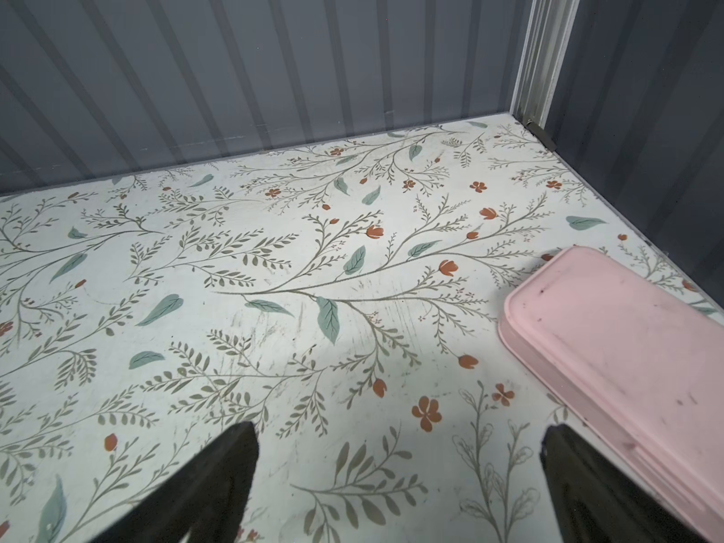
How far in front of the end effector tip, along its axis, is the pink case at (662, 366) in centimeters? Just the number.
5.9
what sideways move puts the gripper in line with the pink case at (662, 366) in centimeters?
13.6 right
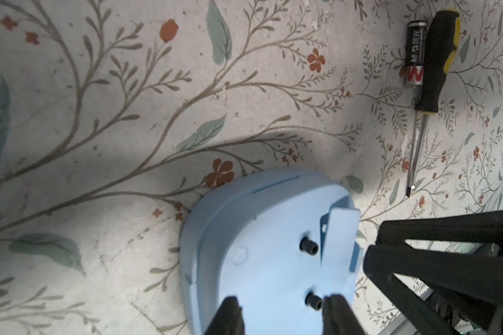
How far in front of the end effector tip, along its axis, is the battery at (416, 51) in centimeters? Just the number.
17.6
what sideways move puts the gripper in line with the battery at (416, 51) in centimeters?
10.8 right
